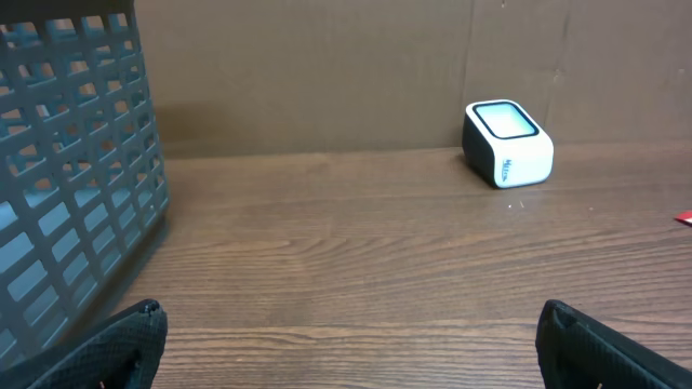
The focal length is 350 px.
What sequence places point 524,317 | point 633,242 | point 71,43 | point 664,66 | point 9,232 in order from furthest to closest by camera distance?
point 664,66 > point 633,242 > point 524,317 > point 71,43 > point 9,232

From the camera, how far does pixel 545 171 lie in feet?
1.565

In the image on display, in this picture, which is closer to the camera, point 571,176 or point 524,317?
point 524,317

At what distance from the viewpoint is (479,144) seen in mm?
493

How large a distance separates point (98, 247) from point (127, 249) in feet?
0.122

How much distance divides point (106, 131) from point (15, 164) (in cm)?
8.0

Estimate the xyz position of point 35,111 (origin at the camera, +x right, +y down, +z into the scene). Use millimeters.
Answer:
(-203, -54, 226)

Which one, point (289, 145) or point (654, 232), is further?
point (289, 145)

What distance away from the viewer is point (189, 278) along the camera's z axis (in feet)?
1.169

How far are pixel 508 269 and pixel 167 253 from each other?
365 millimetres

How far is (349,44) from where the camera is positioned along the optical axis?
0.547m

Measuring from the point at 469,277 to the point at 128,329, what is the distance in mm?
309

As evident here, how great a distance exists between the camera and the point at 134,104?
0.343 m

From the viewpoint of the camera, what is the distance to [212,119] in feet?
2.022

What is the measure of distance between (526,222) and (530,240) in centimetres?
3.6

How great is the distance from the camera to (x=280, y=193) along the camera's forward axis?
0.499 metres

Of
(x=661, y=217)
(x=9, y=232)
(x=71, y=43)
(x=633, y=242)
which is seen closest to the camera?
(x=9, y=232)

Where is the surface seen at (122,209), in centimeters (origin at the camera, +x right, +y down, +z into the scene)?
(-20.4, 1.2, 31.6)

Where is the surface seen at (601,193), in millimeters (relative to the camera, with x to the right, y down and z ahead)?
(331, -2, 453)

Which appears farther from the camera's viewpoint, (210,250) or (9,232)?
(210,250)

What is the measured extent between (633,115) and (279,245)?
0.620 meters

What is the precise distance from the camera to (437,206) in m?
0.446

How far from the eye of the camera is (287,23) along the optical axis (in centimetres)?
53.4
